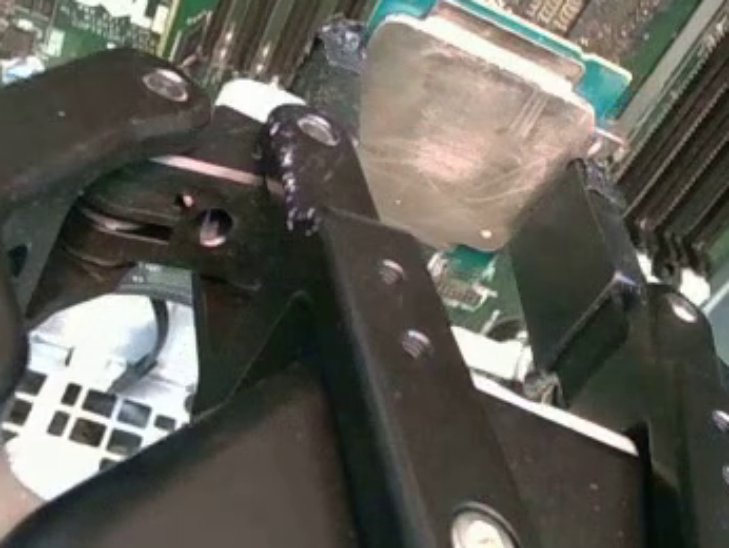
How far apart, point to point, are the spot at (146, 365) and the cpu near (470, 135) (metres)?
0.197 metres.
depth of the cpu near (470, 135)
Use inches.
5.7 inches.
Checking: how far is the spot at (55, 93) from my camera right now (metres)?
0.091 metres.
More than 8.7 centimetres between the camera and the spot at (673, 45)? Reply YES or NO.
YES.
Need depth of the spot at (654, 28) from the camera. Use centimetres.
20.6 centimetres.
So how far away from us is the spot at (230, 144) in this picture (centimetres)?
10.9 centimetres.
